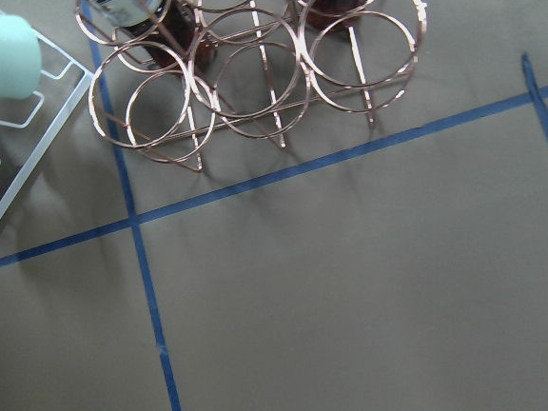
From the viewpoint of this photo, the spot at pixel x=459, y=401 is 379 millimetres away.
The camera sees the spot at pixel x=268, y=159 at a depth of 436 millimetres.
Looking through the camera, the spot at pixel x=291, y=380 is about 410 millimetres away.
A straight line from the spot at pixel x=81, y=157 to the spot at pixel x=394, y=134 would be 329 millimetres long.
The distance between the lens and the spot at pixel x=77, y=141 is 484 millimetres.
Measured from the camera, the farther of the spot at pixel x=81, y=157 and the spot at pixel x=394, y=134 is the spot at pixel x=81, y=157.
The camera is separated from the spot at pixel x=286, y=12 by 445 millimetres.
